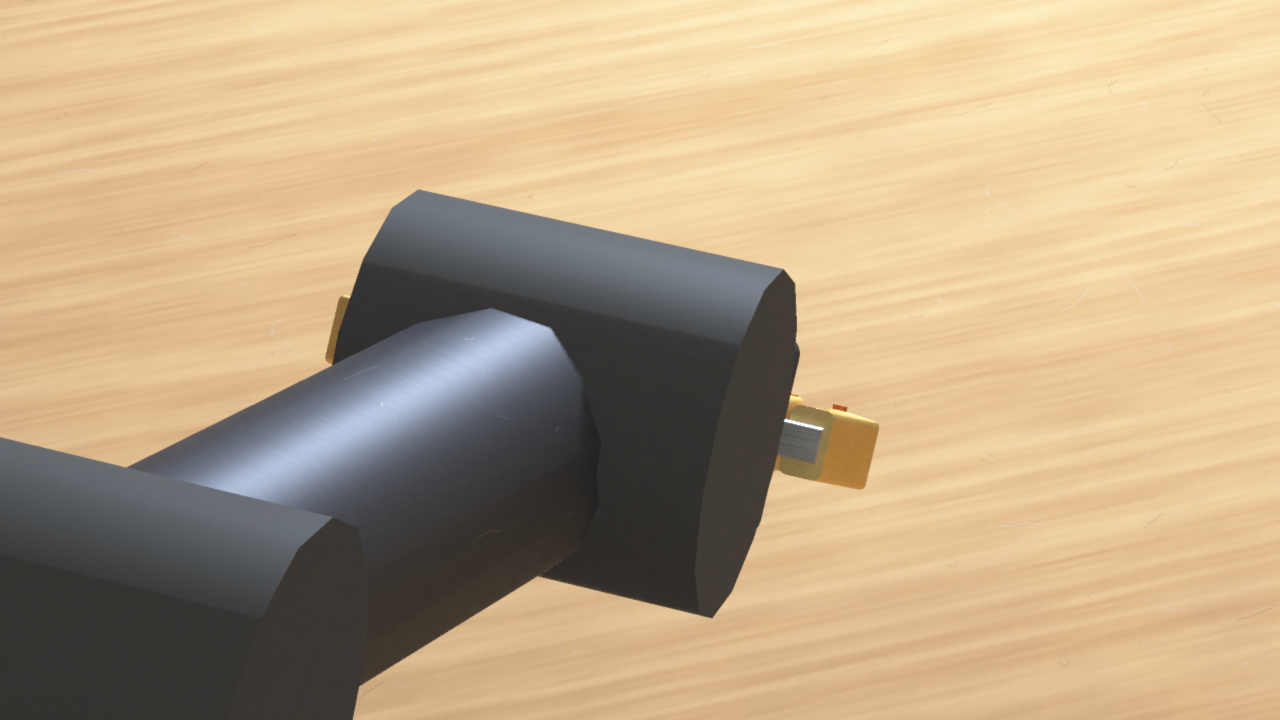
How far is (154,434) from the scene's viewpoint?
139.1 cm

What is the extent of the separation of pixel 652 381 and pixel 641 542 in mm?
37

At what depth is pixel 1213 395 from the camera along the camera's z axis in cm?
141.3

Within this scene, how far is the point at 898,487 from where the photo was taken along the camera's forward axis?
137.4 centimetres

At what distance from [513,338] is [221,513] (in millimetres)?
129

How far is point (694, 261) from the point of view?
0.836m

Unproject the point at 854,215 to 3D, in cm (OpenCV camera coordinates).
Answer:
(8.9, -6.0, 149.0)

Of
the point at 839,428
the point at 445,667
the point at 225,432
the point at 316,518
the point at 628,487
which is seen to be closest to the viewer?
the point at 316,518

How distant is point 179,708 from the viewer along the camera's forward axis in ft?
2.194

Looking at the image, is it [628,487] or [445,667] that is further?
[445,667]

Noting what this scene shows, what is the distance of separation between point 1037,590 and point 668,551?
0.539 metres

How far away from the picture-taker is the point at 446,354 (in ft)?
2.615

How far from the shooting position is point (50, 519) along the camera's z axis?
2.266 ft

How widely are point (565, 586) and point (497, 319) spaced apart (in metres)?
0.526

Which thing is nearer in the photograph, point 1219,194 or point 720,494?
point 720,494

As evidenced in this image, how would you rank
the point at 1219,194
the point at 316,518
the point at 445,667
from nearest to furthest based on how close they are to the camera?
the point at 316,518, the point at 445,667, the point at 1219,194

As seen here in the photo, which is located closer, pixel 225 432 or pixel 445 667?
pixel 225 432

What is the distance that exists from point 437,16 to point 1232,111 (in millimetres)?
349

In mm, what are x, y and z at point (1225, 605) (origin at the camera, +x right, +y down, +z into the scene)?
(217, 91, 1330)

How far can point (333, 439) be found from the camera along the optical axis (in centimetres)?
75.4

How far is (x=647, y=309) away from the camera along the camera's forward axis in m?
0.818

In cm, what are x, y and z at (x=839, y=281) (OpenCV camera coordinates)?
(8.1, -3.2, 146.0)

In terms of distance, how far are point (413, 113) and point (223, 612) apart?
2.872 feet
